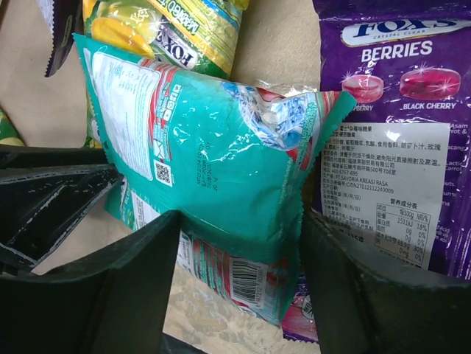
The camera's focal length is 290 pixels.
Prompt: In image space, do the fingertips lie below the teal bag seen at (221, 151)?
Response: yes

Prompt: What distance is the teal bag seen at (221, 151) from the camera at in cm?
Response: approx. 11.5 centimeters

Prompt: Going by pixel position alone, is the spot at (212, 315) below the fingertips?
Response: yes

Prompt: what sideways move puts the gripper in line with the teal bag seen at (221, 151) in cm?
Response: 0.6 centimeters left

